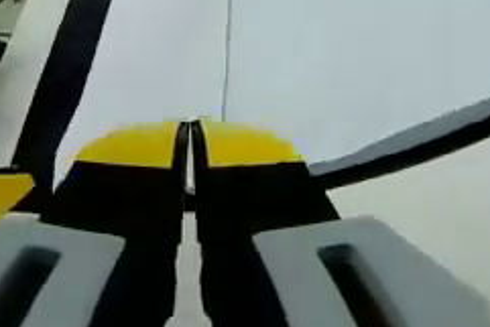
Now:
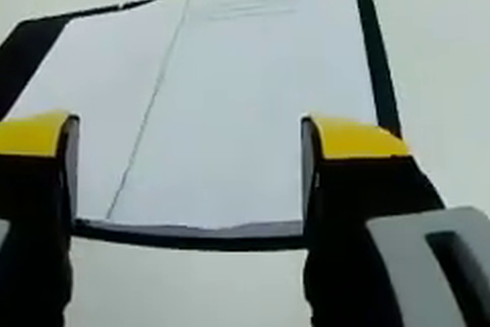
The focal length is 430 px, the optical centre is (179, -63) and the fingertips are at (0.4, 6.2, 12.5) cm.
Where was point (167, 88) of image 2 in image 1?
out of view
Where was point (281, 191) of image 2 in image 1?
[406, 77]
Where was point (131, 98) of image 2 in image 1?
[207, 22]
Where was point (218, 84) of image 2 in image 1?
out of view
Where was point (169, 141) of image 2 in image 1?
[261, 58]
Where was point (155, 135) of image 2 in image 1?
[244, 56]
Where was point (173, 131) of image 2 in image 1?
[263, 45]
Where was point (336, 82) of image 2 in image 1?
out of view
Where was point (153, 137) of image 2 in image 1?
[242, 60]
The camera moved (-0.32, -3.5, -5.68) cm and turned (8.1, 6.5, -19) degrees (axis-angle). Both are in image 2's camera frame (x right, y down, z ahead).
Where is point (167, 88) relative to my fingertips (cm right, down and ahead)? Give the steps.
Same point in image 1: out of view, so can't triangulate
Estimated depth: about 36.7 cm
Right of the camera: about -1.0 cm
Down from the camera: about 13.4 cm
From the fingertips = (right, down, depth) - fingertips = (-1.0, 13.4, 36.7) - (0.4, 6.2, 12.5) = (-1.4, 7.2, 24.2) cm
Would the fingertips close on that exact spot? no
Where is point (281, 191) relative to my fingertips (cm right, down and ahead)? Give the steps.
Same point in image 1: (406, 77)
Lens distortion: too large to triangulate
Estimated depth: about 23.3 cm
Right of the camera: about 6.5 cm
Down from the camera: about 16.1 cm
From the fingertips = (right, down, depth) - fingertips = (6.5, 16.1, 23.3) - (0.4, 6.2, 12.5) = (6.1, 9.9, 10.8) cm
Would the fingertips close on that exact spot? no
